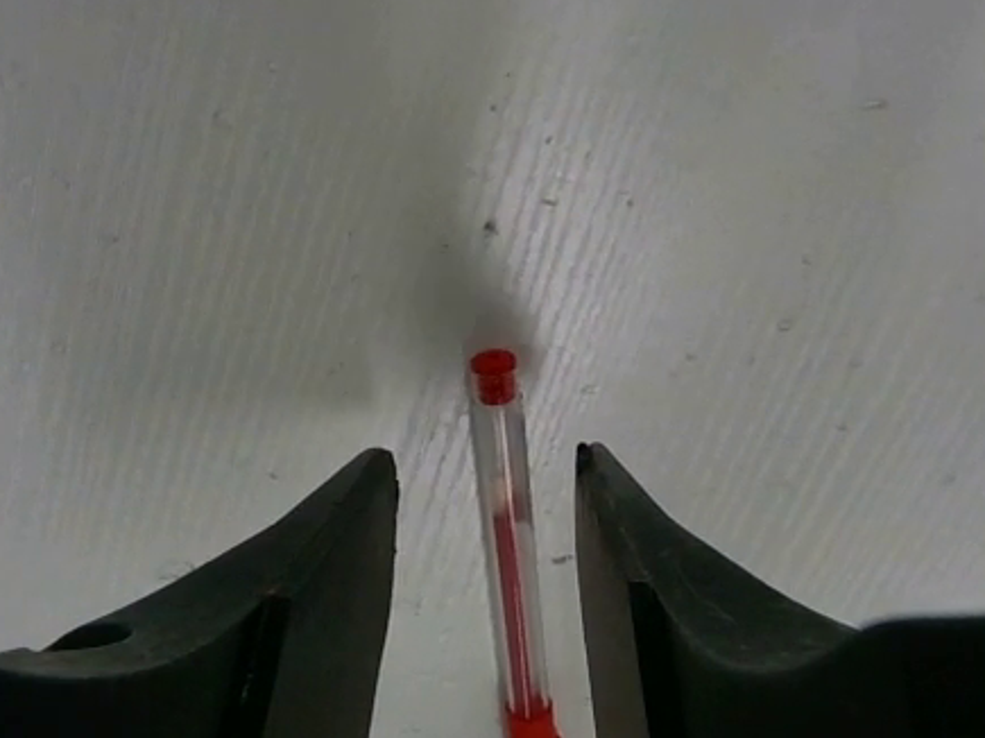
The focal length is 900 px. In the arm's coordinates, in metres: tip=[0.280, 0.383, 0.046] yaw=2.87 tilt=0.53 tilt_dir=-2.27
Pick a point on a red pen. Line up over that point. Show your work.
Red pen: at (499, 424)
Where the gripper would land: (464, 416)
Offset right in the image ~ 0.007 m
Offset up in the image ~ -0.002 m
Image right, in the arm's axes = (cos(yaw), sin(yaw)) = (cos(2.87), sin(2.87)) = (-0.963, 0.268)
Image up, in the arm's axes = (-sin(yaw), cos(yaw)) = (-0.268, -0.963)
Move = offset right * image right + offset up * image up = 0.007 * (-0.963, 0.268) + (-0.002) * (-0.268, -0.963) = (-0.006, 0.004) m
Goal = tip + move = (0.280, 0.383) + (-0.006, 0.004) = (0.274, 0.387) m
Distance to move = sqrt((-0.006)**2 + 0.004**2) = 0.007 m
Lined up before moving (within 0.02 m)? 0.007 < 0.02, so yes
